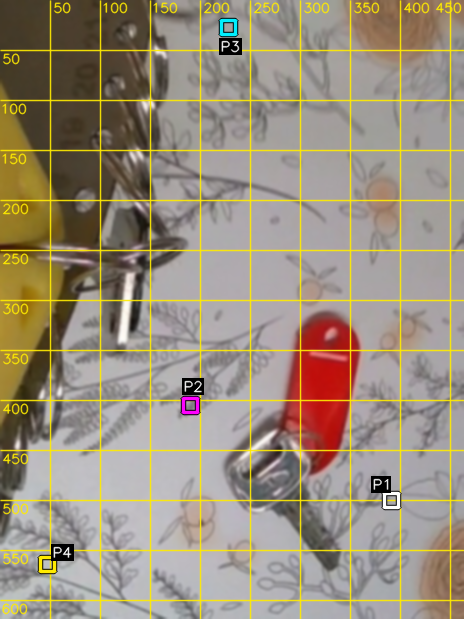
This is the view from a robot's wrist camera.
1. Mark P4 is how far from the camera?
It's 0.184 m away.
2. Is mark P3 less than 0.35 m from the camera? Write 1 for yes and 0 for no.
1
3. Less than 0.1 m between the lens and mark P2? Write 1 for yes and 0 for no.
0
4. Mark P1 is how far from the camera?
It's about 0.225 m away.
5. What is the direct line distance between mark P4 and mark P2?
It comes to 0.056 m.
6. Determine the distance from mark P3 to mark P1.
It's about 0.164 m.
